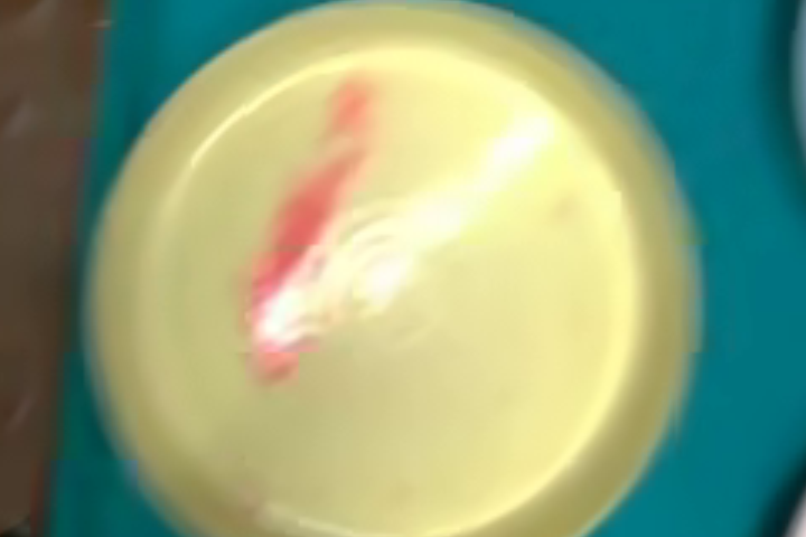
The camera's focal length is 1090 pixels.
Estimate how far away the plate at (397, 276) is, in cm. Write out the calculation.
Physical size ≈ 19.4 cm
Opposite edges: (174, 520), (609, 85)
Size in pixels = √((609 - 174)² + (520 - 85)²) = 615 px
Distance from the camera = focal length · physical size / size in pixels = 1090 · 19.4 / 615 = 34.4 cm
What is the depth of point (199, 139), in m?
0.337
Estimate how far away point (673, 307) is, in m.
0.365
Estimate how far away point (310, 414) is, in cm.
34.7
